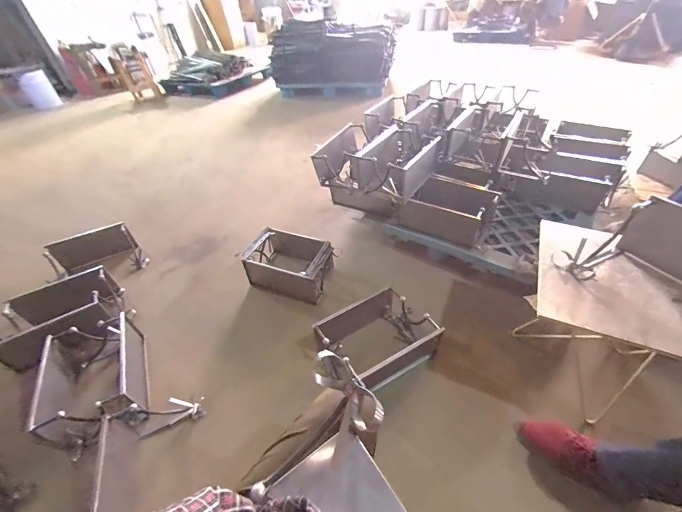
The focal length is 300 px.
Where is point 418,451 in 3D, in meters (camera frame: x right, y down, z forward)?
(0.196, 0.496, 0.750)

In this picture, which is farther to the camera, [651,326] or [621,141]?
[621,141]

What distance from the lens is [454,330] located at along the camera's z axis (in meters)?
1.095

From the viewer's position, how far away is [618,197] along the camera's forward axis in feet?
4.501

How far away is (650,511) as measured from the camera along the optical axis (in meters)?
0.629

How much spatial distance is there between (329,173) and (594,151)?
1276 millimetres

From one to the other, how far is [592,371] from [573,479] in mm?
403

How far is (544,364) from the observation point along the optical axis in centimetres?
95.7

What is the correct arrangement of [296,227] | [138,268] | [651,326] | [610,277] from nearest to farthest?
[651,326], [610,277], [138,268], [296,227]

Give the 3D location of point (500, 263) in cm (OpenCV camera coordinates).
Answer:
(60.7, 2.7, 112.8)

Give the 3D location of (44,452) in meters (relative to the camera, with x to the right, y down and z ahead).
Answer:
(-0.817, 0.541, 0.813)

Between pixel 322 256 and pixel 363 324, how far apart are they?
0.308 meters

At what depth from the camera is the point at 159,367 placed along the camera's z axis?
1.144 meters

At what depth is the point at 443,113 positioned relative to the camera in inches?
68.55

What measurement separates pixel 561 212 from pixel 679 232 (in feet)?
2.326

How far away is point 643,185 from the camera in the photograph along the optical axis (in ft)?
5.778

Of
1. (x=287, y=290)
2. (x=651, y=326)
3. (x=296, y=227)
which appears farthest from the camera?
(x=296, y=227)

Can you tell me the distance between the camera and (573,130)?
1647 mm

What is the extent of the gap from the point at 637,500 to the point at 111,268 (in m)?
2.147

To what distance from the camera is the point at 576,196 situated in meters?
1.297

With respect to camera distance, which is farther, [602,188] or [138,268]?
[138,268]

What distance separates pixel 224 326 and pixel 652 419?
4.624ft

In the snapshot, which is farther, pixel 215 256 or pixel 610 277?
pixel 215 256
